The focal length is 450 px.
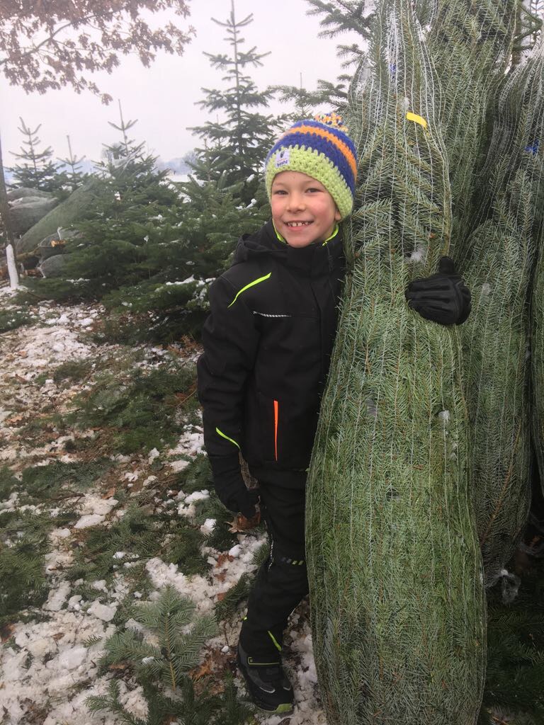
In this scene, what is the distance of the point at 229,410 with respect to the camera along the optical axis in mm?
1831

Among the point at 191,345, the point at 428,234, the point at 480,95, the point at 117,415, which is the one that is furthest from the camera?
the point at 191,345

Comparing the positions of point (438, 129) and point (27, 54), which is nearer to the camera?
point (438, 129)

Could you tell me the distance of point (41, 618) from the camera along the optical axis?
2.60 meters

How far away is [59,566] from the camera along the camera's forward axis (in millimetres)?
2943

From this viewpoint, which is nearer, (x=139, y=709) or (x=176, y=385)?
(x=139, y=709)

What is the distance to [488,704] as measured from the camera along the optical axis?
6.42 ft

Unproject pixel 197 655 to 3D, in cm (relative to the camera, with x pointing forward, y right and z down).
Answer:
(230, -38, 150)

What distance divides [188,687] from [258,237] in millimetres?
2104

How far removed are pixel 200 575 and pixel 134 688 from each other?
71 cm

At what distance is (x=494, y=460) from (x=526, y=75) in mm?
1801

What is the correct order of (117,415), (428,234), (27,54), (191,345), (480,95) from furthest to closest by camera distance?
(27,54), (191,345), (117,415), (480,95), (428,234)

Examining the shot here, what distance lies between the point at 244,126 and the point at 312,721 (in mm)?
8630

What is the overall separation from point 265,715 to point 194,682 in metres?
0.39

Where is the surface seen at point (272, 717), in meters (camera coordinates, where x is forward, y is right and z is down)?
(2.08, 0.00, 1.64)

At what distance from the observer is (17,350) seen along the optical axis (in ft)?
20.4

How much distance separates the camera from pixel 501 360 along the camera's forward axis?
2.07 m

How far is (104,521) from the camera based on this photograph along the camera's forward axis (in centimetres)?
335

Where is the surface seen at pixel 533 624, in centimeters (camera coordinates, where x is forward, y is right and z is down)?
(221, 129, 129)

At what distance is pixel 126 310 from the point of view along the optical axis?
18.0 feet

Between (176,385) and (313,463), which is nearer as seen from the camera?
(313,463)

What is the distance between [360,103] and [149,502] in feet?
9.96

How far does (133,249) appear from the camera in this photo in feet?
20.9
